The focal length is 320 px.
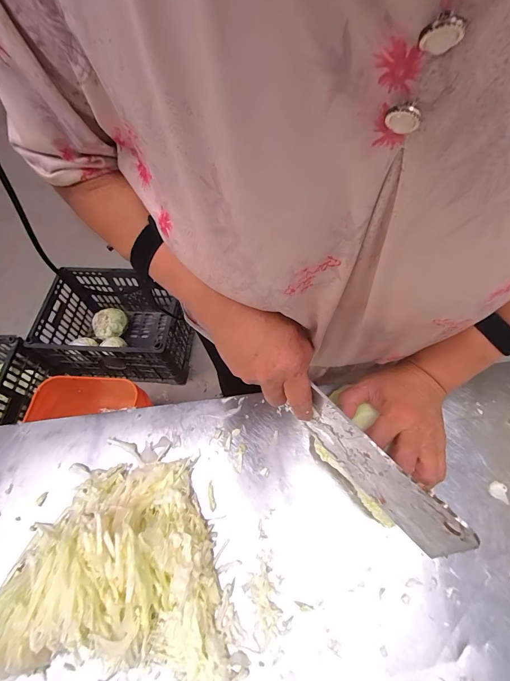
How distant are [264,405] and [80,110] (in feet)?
1.104

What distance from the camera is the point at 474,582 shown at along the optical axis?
319mm

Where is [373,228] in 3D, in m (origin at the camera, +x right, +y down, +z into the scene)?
(0.069, -0.065, 0.188)

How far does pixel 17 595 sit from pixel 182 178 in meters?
0.374

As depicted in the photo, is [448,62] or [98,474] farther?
[98,474]

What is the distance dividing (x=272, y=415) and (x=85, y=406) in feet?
2.882

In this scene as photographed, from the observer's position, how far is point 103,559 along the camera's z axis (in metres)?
0.298

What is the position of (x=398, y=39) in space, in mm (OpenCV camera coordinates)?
(54, -113, 121)

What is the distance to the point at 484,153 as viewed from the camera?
14.2 centimetres

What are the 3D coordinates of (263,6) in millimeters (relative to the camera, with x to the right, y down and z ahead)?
(3, -131, 126)

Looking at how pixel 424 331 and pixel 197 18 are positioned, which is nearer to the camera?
pixel 197 18

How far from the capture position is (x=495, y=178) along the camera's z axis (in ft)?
0.486

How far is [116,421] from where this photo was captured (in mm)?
414

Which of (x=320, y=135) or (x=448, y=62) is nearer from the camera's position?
(x=448, y=62)

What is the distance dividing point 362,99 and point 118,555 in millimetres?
381

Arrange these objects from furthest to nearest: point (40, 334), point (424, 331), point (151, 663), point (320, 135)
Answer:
1. point (40, 334)
2. point (151, 663)
3. point (424, 331)
4. point (320, 135)

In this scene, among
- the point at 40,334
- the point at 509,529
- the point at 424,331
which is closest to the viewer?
the point at 424,331

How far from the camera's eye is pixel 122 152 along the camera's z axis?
0.846 ft

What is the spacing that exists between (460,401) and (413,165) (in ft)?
1.139

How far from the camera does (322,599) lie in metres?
0.319

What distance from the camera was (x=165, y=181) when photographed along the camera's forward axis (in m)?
0.207

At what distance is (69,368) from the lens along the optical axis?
122.7cm

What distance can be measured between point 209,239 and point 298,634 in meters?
0.365
